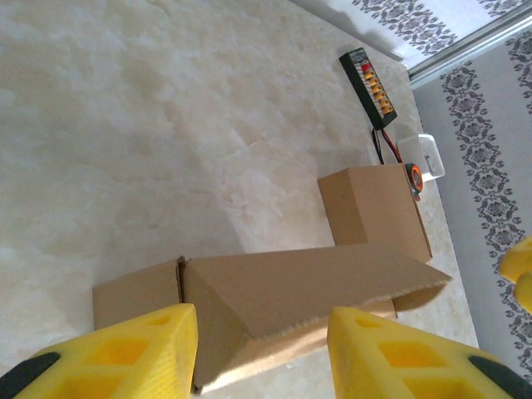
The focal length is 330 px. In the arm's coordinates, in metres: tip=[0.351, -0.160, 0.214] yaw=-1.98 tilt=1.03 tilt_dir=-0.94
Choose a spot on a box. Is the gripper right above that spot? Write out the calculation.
Box: pixel (263, 303)
Where the gripper would land: (88, 325)
Gap right in the picture ≈ 0.026 m
Gap up in the picture ≈ 0.008 m
Picture right, in the arm's axes = (cos(yaw), sin(yaw)) = (cos(-1.98), sin(-1.98)) = (-0.398, -0.917)
Picture up, in the arm's axes = (-sin(yaw), cos(yaw)) = (0.917, -0.398)
Move = gap right × picture right + gap up × picture up = 0.026 × (-0.398, -0.917) + 0.008 × (0.917, -0.398) = (-0.003, -0.027) m
Target = tip + move = (0.351, -0.160) + (-0.003, -0.027) = (0.348, -0.187) m
Distance to move = √((-0.003)² + (-0.027)²) = 0.027 m
Lined up (within 0.02 m)? 0.027 ≥ 0.02, so no
